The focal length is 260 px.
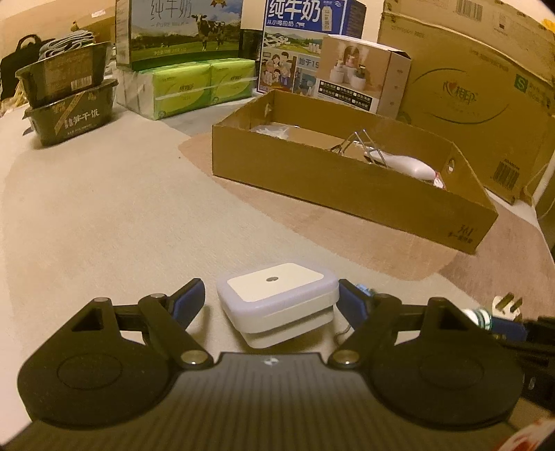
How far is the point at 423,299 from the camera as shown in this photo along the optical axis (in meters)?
0.197

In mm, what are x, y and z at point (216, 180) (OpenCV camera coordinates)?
(-63, -46, 297)

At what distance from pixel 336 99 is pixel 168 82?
1.014 feet

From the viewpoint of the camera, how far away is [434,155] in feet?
1.253

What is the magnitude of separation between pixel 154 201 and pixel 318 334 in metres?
0.208

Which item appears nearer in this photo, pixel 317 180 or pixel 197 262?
pixel 197 262

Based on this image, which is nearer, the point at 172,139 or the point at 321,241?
the point at 321,241

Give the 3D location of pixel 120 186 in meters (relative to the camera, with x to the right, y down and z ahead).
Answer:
(-0.181, -0.040, 0.271)

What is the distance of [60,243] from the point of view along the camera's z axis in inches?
7.61

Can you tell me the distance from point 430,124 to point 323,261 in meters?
0.423

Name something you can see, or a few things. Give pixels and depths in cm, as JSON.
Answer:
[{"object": "white square night light", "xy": [277, 296], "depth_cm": 12.0}]

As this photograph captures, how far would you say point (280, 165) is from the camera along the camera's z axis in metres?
0.263

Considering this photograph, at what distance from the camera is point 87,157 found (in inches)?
12.54

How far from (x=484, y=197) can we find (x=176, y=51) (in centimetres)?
59.2

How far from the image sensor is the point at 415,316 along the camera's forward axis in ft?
0.282

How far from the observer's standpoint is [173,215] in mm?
244

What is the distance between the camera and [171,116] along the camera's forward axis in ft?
1.474

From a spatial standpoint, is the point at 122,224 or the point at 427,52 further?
the point at 427,52
